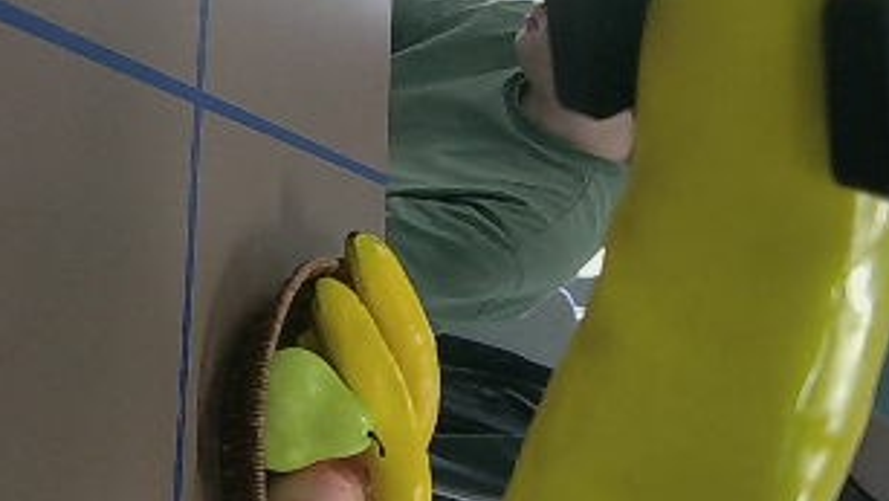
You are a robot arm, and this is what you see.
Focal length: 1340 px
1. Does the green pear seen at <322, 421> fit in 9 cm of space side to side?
Yes.
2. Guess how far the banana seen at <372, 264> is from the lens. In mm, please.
Depth: 940 mm.
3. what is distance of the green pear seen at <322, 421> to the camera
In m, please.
0.834 m, roughly.
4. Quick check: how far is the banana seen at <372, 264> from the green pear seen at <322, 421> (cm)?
It comes to 13.7 cm.
